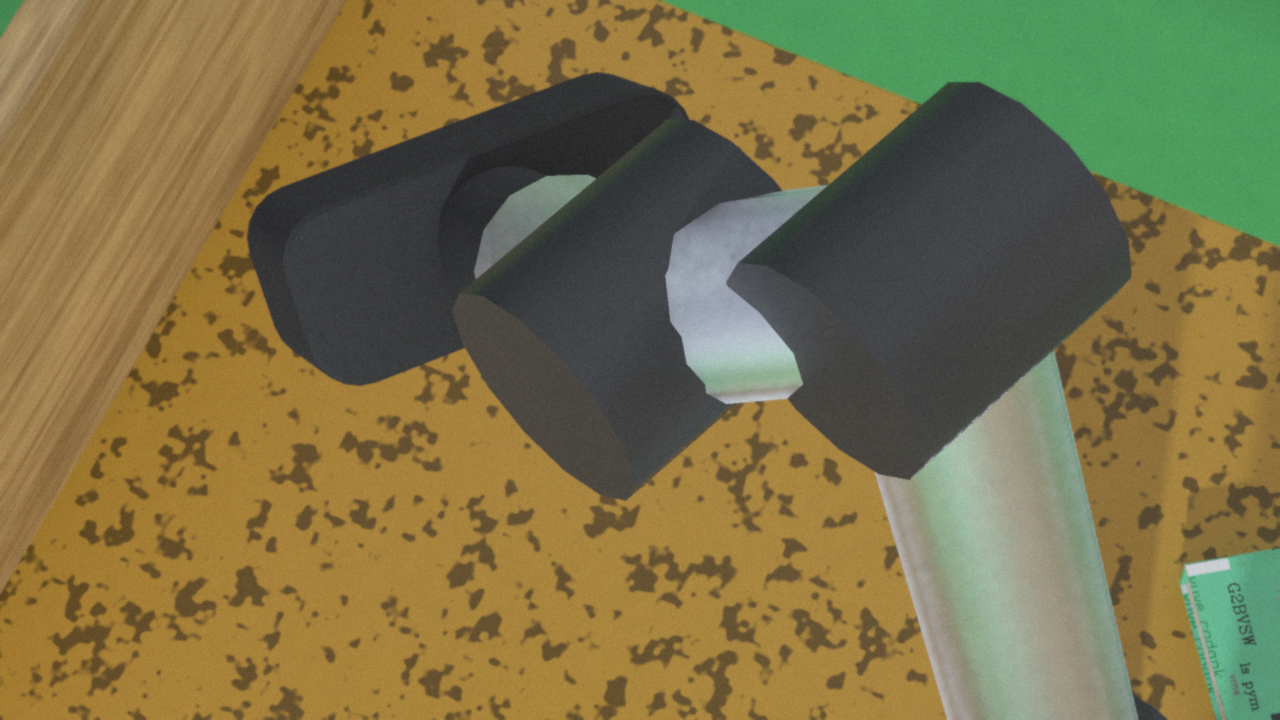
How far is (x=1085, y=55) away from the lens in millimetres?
2617

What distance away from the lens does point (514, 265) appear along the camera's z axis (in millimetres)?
1027

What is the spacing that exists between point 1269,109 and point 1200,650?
120.6 centimetres

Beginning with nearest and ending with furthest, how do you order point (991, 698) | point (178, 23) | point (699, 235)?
point (699, 235) < point (991, 698) < point (178, 23)

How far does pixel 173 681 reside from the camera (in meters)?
1.438

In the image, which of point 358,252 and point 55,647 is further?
point 55,647

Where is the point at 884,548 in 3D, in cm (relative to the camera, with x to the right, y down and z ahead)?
(9.1, 7.0, 146.2)

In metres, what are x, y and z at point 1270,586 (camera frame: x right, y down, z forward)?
(0.232, 0.083, 1.436)

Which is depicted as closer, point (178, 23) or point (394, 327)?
point (394, 327)

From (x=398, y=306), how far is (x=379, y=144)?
0.383 metres

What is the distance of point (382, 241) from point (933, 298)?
0.794 feet

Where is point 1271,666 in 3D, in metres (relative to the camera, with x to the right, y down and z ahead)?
(0.230, 0.111, 1.422)

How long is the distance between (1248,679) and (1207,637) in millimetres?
21

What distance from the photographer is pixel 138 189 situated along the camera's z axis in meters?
1.422

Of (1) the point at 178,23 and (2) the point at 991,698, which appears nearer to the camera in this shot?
(2) the point at 991,698

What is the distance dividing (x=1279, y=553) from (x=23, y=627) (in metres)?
0.465

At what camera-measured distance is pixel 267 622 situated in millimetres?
1449

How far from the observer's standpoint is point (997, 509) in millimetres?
1037

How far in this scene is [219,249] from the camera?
151.8cm

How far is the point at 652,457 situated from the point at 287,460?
0.473m

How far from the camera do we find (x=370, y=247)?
1.157 metres

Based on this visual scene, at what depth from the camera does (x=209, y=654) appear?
1443 millimetres

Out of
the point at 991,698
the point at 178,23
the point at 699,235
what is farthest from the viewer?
the point at 178,23
